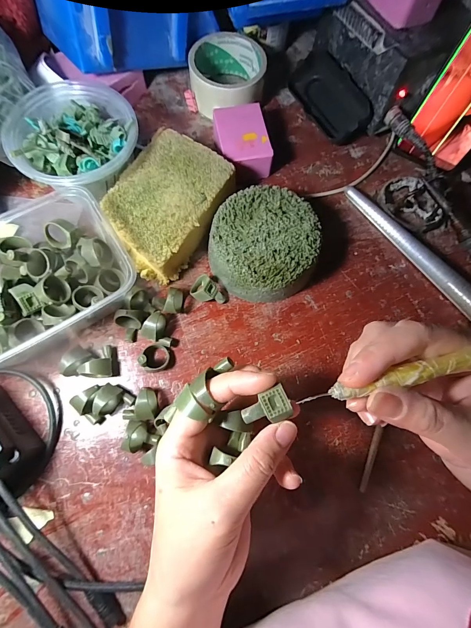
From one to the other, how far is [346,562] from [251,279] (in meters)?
0.246

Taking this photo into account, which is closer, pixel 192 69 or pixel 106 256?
pixel 106 256

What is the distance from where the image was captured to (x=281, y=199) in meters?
0.282

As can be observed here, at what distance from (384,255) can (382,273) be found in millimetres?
21

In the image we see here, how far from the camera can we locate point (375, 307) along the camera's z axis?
302 millimetres

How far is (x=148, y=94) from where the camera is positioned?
0.370 metres

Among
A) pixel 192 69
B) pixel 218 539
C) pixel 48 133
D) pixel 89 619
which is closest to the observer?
pixel 218 539

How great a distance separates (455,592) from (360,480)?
93mm

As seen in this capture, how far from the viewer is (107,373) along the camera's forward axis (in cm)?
26.2

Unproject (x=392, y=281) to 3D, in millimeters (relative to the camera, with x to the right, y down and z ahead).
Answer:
(164, -34, 311)

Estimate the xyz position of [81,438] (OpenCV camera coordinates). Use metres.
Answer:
(-0.134, 0.108, 0.259)

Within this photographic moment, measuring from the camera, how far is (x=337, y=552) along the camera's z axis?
24.4 centimetres

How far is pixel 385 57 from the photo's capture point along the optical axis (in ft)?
0.952

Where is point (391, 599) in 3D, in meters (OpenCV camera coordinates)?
(0.092, 0.168, 0.175)

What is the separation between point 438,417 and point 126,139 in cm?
31.4

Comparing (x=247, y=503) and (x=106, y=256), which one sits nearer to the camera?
(x=247, y=503)

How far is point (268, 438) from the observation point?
0.171 m

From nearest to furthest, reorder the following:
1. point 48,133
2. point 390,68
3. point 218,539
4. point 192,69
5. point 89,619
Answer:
point 218,539
point 89,619
point 48,133
point 390,68
point 192,69

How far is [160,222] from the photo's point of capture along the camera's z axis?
274 mm

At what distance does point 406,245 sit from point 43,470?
398mm

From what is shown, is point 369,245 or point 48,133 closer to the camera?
point 48,133

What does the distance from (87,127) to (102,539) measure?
35.9 cm

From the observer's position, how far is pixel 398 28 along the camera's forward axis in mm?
288
